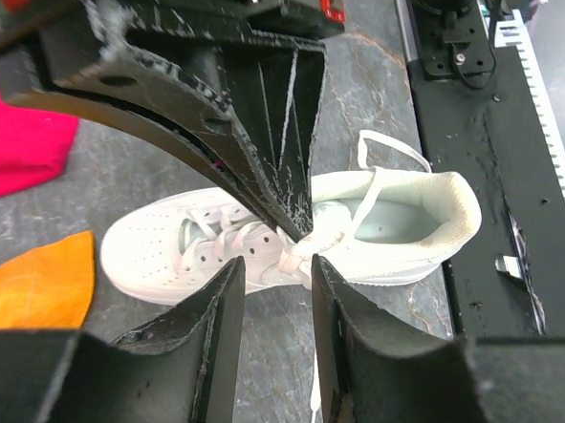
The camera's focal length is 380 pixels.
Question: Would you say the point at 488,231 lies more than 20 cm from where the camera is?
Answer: Yes

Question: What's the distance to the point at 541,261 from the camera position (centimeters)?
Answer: ~32.2 cm

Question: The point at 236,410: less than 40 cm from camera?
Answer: Yes

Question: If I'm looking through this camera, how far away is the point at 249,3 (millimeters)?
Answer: ~106 mm

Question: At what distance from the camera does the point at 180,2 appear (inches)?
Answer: ~3.3 in

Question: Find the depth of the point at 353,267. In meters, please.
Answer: ~0.243 m

